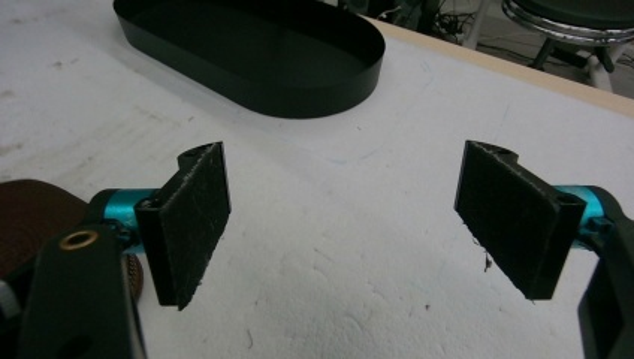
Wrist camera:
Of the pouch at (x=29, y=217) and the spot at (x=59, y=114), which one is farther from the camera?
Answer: the spot at (x=59, y=114)
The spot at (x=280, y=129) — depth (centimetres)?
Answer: 25.1 cm
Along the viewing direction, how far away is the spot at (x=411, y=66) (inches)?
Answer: 12.7 in
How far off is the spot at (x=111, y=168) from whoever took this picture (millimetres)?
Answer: 218 mm
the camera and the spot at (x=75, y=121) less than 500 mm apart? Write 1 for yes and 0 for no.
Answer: 1
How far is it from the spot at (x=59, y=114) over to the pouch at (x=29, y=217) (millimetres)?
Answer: 135 mm
